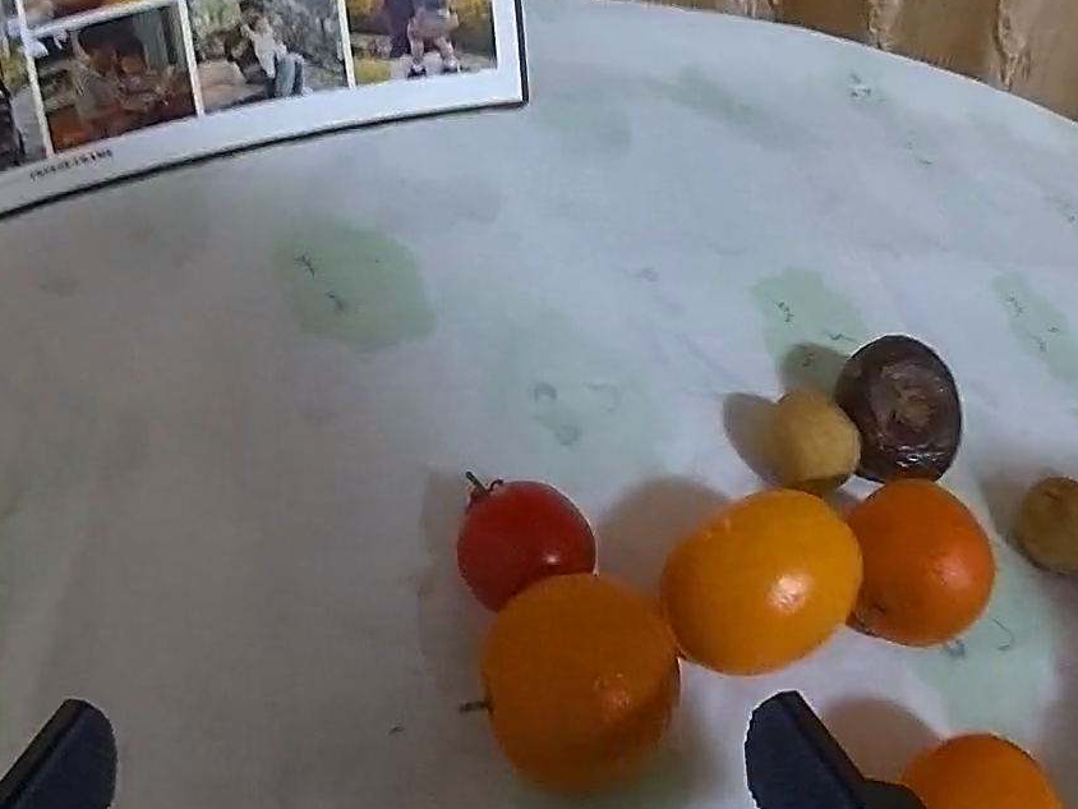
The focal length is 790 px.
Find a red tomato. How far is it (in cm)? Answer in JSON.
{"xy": [517, 532], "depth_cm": 15.7}
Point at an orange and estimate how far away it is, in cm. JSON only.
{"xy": [759, 584], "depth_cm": 14.2}
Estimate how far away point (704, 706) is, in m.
0.156
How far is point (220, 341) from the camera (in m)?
0.229
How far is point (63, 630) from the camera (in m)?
0.166
